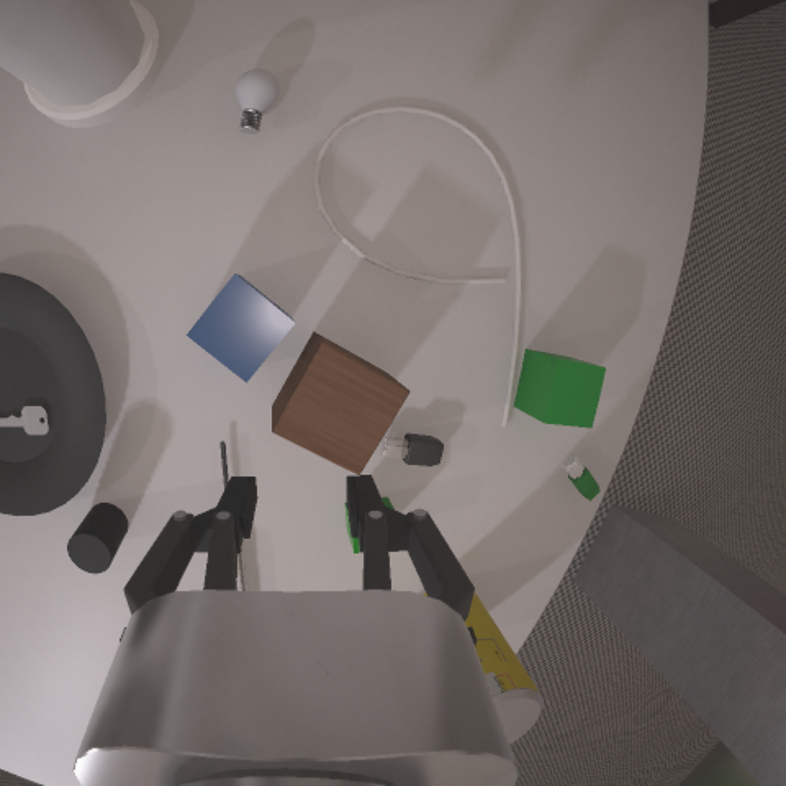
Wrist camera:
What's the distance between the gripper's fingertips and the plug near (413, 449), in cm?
12.1
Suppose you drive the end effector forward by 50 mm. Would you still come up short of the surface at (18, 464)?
Yes.
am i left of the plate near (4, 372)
No.
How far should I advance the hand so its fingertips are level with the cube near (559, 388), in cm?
8.2
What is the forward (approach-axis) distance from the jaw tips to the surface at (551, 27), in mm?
147
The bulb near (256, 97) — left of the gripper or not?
Yes.
